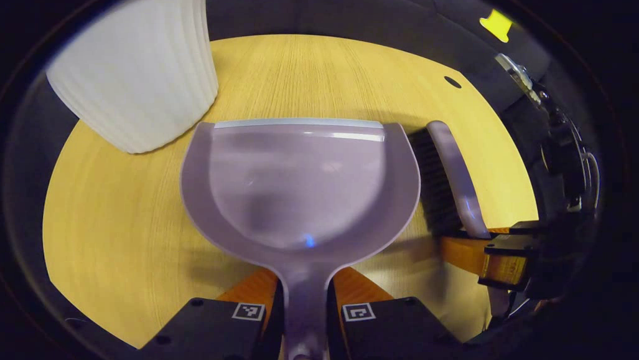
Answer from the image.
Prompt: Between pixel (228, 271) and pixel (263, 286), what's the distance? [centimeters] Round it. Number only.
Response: 5

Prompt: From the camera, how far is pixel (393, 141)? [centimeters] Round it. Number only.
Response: 17

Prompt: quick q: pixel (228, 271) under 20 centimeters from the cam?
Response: yes

